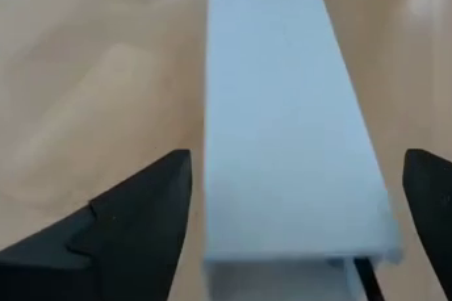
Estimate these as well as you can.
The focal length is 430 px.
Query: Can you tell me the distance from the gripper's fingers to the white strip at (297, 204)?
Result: 9 millimeters
